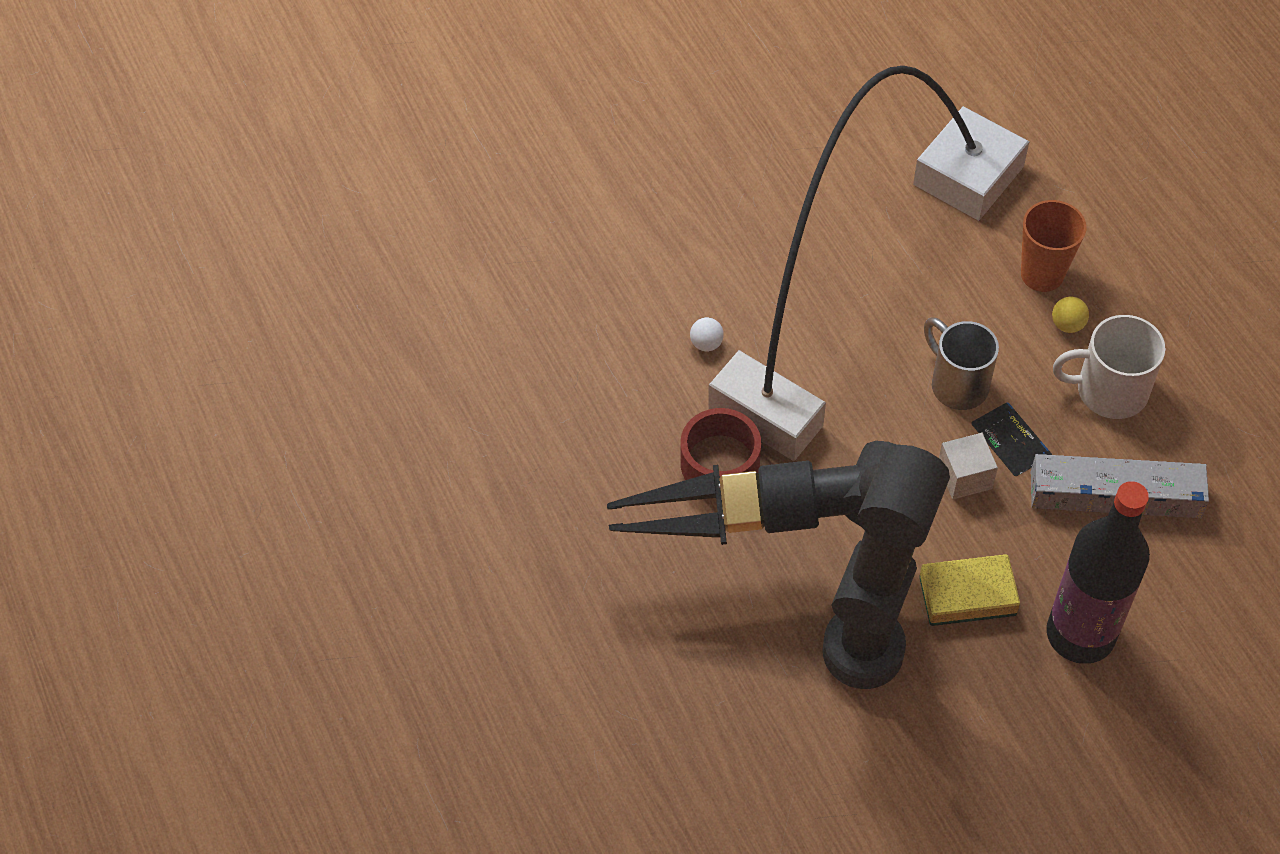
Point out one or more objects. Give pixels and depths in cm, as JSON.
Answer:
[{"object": "sponge", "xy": [969, 590], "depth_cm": 224.4}]

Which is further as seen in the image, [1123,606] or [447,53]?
[447,53]

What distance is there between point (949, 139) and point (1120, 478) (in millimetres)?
502

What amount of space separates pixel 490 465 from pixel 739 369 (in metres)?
0.31

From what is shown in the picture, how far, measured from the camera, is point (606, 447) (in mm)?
2380

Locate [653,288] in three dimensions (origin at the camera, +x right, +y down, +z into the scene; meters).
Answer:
(0.016, -0.168, 2.497)

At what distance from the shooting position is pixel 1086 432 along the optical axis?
7.808ft

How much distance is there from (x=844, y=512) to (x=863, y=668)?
0.17 meters

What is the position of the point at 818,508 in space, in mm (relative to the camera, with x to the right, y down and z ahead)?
(189, 86, 2179)

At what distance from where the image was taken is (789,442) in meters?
2.34

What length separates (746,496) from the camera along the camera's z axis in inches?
86.16

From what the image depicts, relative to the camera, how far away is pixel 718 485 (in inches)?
86.87

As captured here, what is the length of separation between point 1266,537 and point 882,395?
45.9 cm

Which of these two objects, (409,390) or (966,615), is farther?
(409,390)

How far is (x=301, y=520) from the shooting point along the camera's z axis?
233.7 centimetres

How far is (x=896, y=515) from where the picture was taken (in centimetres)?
189.6

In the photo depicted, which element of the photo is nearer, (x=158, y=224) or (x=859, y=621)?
(x=859, y=621)

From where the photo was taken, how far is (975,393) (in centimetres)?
237.1
